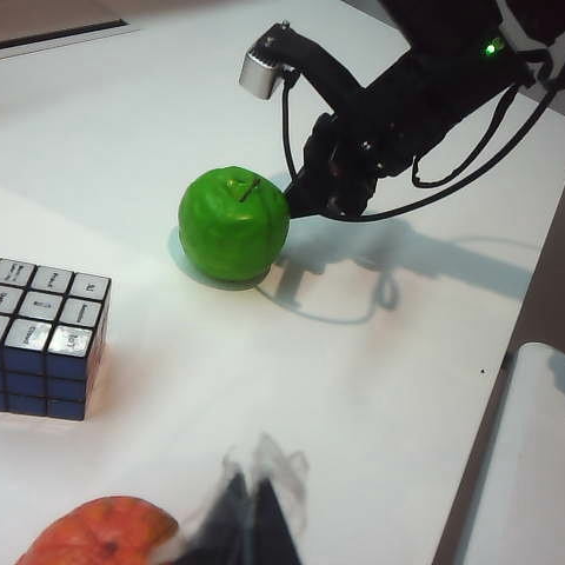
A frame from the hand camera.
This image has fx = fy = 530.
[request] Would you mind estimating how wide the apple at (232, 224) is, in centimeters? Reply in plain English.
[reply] For the apple at (232, 224), the width is 7.8 centimeters.
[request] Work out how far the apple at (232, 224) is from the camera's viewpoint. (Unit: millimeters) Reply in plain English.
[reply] The distance between the lens and the apple at (232, 224) is 356 millimeters.
